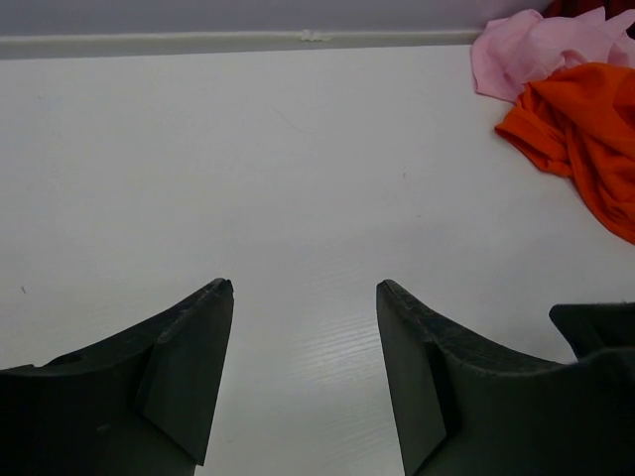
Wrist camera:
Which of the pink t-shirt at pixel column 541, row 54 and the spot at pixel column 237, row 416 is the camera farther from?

the pink t-shirt at pixel column 541, row 54

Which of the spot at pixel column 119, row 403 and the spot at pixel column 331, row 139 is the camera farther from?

the spot at pixel column 331, row 139

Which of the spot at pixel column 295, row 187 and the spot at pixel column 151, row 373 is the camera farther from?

the spot at pixel column 295, row 187

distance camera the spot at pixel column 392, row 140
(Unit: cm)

43.9 centimeters

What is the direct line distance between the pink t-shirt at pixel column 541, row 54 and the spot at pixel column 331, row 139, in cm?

27.8 centimeters

